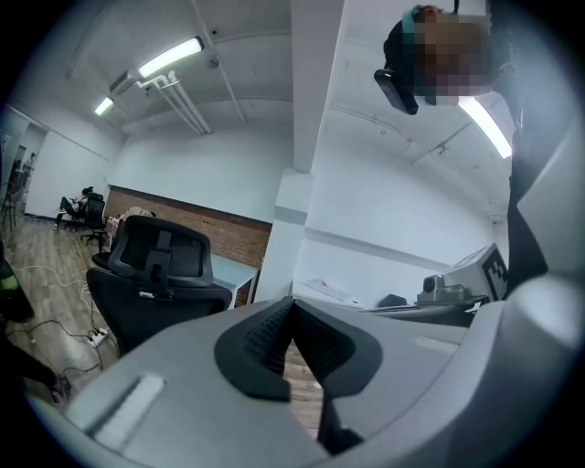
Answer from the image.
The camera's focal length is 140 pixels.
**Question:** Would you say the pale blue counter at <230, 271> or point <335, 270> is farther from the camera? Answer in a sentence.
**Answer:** Between the pale blue counter at <230, 271> and point <335, 270>, the greater distance from the camera belongs to point <335, 270>.

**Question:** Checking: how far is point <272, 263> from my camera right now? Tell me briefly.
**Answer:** Along the camera's viewing axis, point <272, 263> is 1.76 m out.

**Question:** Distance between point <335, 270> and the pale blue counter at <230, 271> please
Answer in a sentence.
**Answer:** Taking depth into account, point <335, 270> and the pale blue counter at <230, 271> are 1.40 m apart.

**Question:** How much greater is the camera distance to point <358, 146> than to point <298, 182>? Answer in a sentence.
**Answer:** With point <298, 182> set to zero depth, point <358, 146> sits at 0.26 m.

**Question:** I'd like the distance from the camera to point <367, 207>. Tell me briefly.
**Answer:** Measured from the camera, point <367, 207> is 1.90 m away.

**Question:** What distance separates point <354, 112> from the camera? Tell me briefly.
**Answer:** Point <354, 112> is at a depth of 1.51 m.

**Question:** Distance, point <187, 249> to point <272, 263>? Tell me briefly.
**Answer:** distance from point <187, 249> to point <272, 263> is roughly 1.43 m

